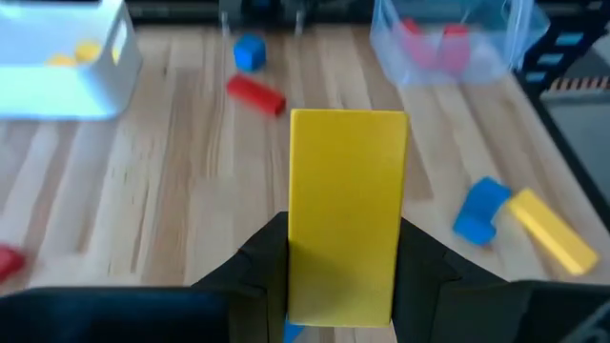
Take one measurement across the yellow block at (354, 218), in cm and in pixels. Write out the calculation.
Physical span ≈ 3.0 cm
Edges: (288, 217), (400, 219)
Span in the image = √((400 - 288)² + (219 - 217)²) = 112 px
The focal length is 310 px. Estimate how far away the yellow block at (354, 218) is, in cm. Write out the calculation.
Depth = focal length × physical span / span in the image = 310 × 3.0 / 112 = 8.3 cm
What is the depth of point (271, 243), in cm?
7.9
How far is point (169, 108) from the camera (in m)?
0.375
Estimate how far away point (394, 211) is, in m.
0.082
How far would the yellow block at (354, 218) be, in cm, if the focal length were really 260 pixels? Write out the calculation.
Depth = focal length × physical span / span in the image = 260 × 3.0 / 112 = 7.0 cm
